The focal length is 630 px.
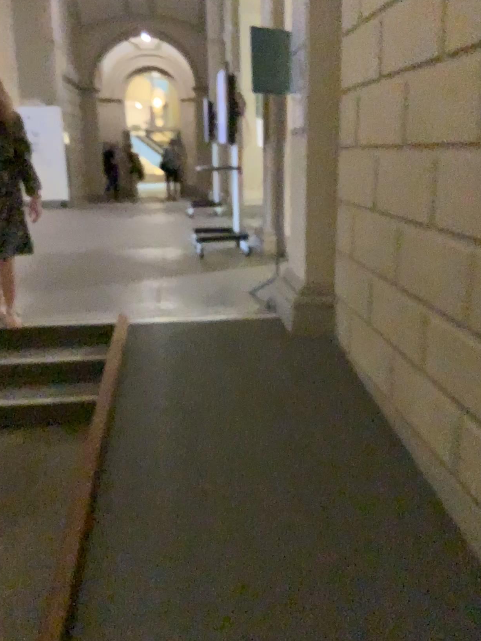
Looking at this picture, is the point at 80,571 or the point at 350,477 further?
the point at 350,477

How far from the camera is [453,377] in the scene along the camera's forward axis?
2.12m

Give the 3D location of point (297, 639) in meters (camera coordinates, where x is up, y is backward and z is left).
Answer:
(-0.86, -1.72, -0.15)

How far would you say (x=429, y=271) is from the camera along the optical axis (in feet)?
7.50

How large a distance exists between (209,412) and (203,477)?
519 millimetres

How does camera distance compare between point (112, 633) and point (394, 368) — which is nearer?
point (112, 633)

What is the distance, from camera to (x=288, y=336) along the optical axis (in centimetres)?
378

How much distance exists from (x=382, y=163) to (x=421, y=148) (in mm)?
455

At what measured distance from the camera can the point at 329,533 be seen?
2.13 meters

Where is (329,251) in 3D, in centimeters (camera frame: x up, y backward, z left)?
(41, -379, -53)

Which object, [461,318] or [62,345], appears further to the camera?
[62,345]

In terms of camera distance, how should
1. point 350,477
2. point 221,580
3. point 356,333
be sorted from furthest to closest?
1. point 356,333
2. point 350,477
3. point 221,580

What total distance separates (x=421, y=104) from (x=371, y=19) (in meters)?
0.79

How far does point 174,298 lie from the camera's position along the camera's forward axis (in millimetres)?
4572

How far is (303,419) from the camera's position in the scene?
288 cm

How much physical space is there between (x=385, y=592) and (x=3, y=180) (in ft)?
10.6

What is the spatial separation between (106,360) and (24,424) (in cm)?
63

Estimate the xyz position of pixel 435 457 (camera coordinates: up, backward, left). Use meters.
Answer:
(-0.49, -2.28, -0.70)

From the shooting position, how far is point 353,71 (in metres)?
3.15

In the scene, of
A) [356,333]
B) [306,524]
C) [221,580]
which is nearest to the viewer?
[221,580]

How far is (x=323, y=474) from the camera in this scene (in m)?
2.45

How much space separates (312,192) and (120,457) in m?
1.96

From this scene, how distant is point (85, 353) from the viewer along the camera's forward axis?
3772 mm
